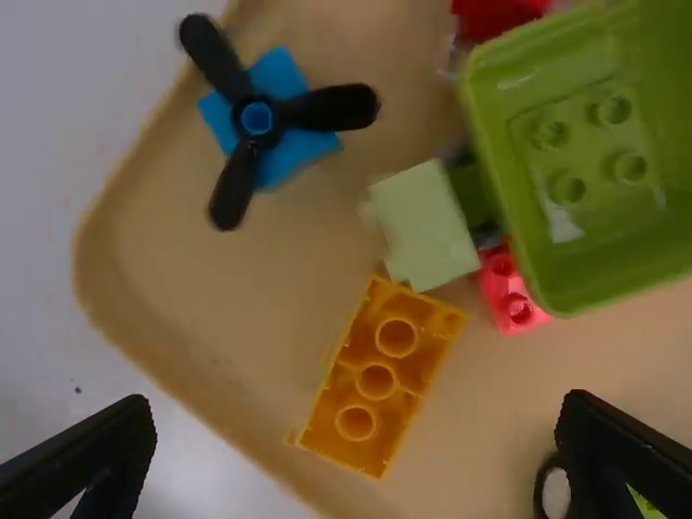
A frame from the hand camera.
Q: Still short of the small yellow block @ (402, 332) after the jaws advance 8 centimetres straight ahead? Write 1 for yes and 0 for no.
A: 0
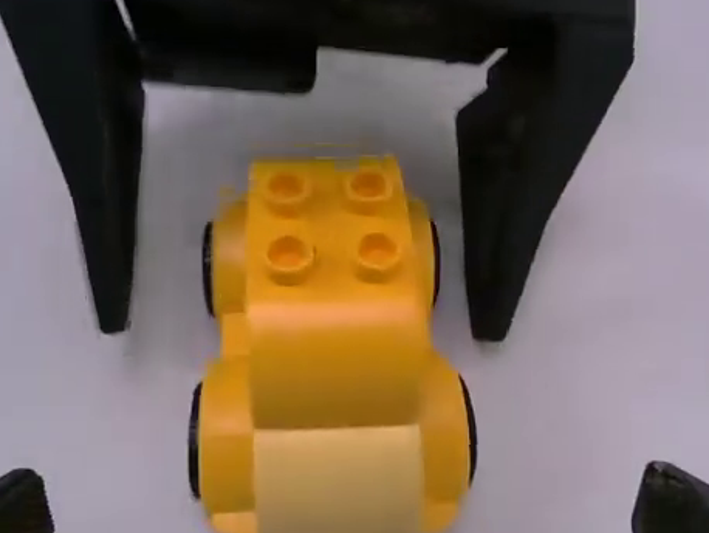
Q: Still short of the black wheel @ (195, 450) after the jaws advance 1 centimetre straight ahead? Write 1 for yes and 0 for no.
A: 1
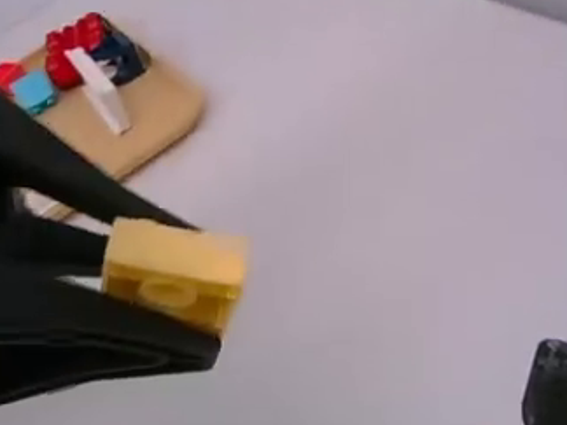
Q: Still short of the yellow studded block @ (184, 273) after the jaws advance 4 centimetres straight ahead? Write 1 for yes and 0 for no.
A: 1
